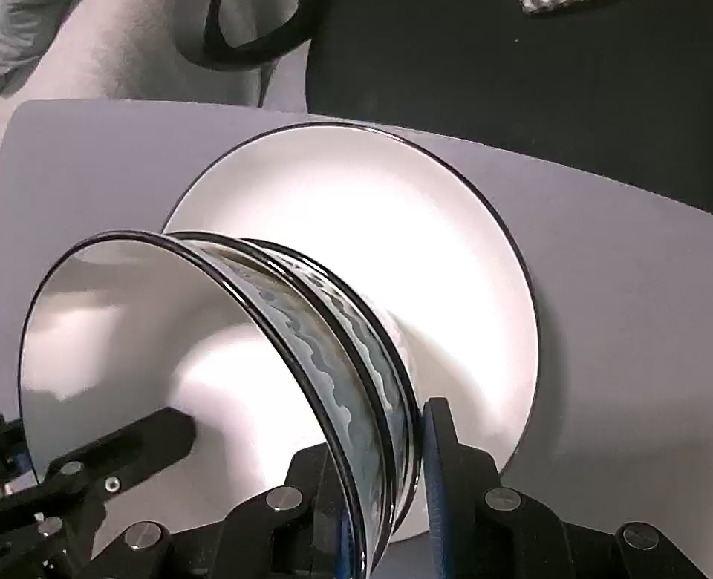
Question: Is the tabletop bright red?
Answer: No, the tabletop is grey.

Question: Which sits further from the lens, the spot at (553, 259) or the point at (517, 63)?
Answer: point at (517, 63)

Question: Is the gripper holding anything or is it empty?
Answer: It is not empty; it is holding dark-rimmed dishes between its black fingers.

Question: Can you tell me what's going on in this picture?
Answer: A black gripper is holding a few tilted, dark-rimmed white dishes over a white plate on a grey table.

